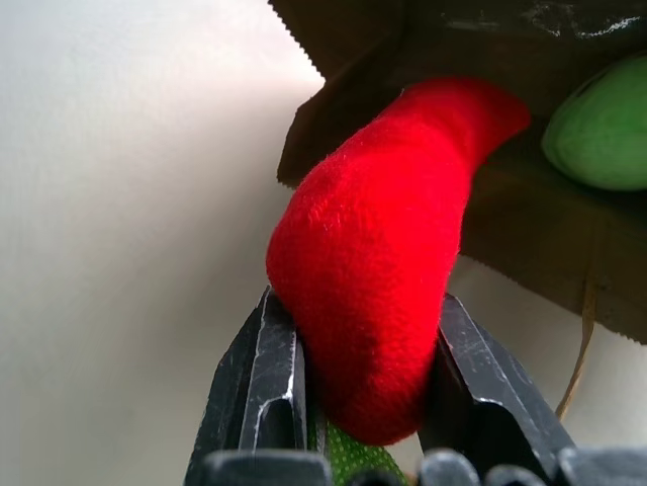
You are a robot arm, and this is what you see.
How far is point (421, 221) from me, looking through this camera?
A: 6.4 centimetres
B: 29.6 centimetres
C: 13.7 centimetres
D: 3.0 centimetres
A
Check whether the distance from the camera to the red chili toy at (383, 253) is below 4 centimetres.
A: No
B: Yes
A
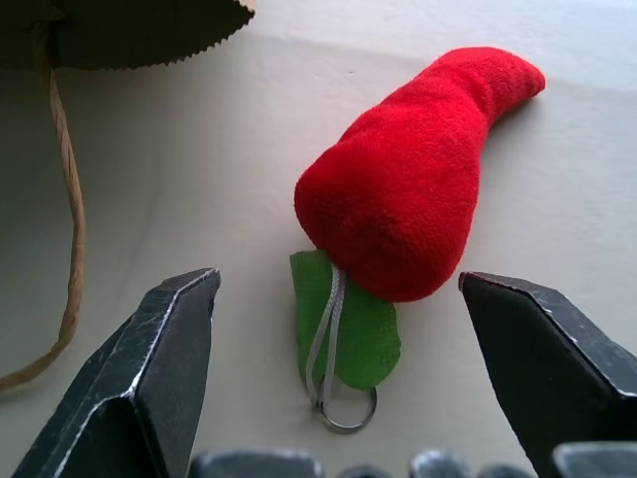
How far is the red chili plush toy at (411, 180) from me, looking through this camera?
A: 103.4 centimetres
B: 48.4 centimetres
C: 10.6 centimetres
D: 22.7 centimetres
C
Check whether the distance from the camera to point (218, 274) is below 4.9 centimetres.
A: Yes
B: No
B
